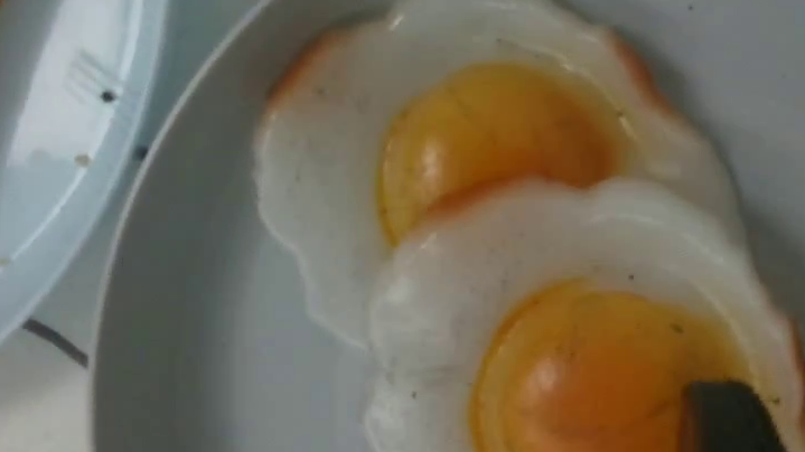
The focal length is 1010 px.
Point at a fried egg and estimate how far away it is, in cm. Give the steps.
Pixel: (477, 92)
Edge pixels: (257, 200), (655, 89)
Size in pixels = sqrt((655 - 257)^2 + (200 - 89)^2) = 413 px
Physical size ≈ 7.0 cm
Depth = focal length * physical size / size in pixels = 1010 * 7.0 / 413 = 17.1 cm
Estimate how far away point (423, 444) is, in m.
0.165
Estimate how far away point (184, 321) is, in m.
0.182
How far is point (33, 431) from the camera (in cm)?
19.7
